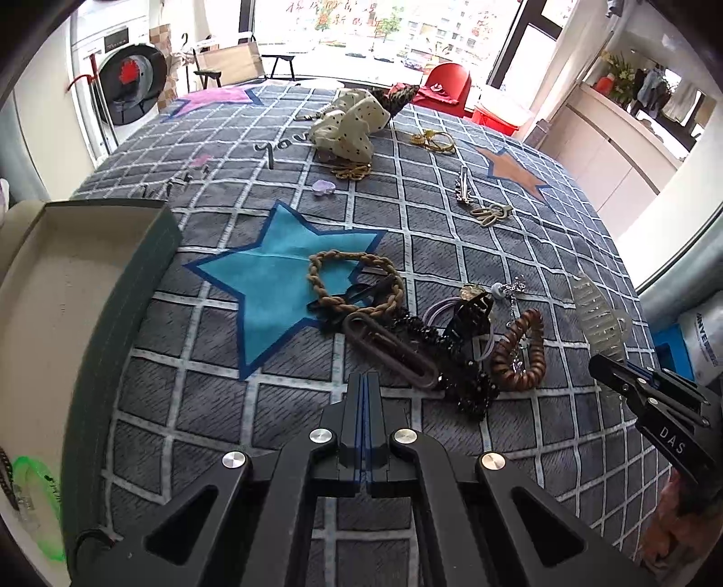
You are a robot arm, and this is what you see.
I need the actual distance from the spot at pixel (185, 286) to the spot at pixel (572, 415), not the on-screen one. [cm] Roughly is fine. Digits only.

28

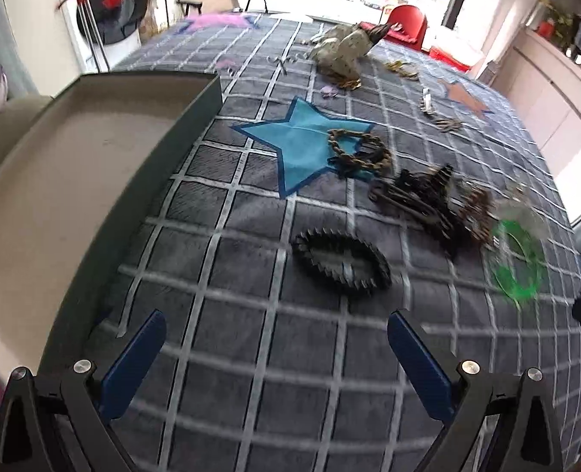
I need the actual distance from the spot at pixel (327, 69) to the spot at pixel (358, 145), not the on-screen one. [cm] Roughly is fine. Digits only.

15

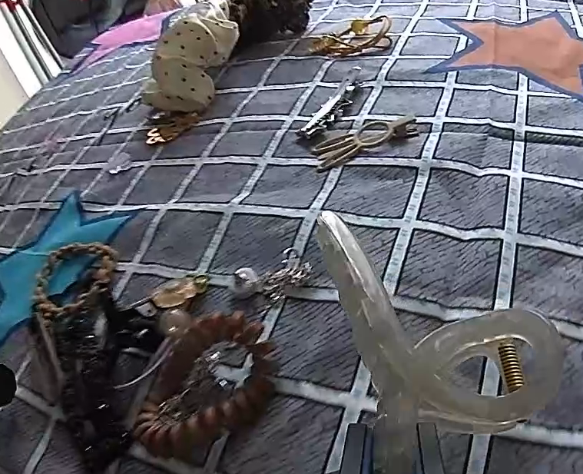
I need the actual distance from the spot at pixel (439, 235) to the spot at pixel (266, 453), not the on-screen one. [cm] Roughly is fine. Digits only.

11

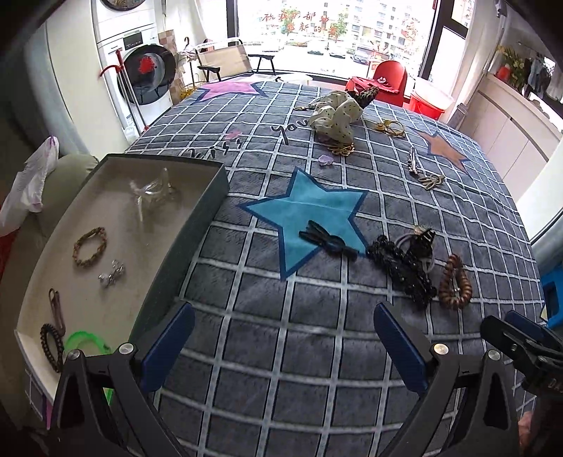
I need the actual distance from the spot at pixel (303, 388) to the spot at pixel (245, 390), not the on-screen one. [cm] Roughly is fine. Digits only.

4

